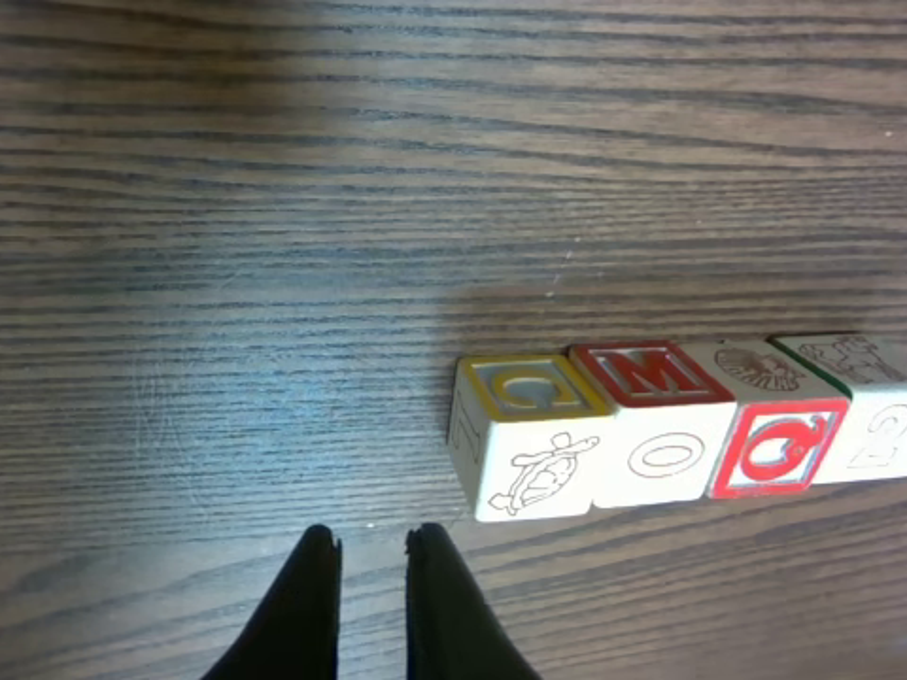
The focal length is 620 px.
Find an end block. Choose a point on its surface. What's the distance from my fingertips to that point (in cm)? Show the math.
Where the fingertips would meet: pixel (358, 558), depth ≈ 9.5 cm
End block: pixel (526, 435), depth ≈ 13.8 cm
Forward = object depth - fingertip depth = 13.8 - 9.5 = 4.3 cm
Right of the fingertips ≈ 3.7 cm
Down from the fingertips ≈ -1.3 cm
Total distance = sqrt(forward^2 + right^2 + down^2) = sqrt(4.3^2 + 3.7^2 + (-1.3)^2) = 5.8 cm
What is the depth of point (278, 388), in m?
0.158
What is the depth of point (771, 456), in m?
0.152
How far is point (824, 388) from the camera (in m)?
0.150
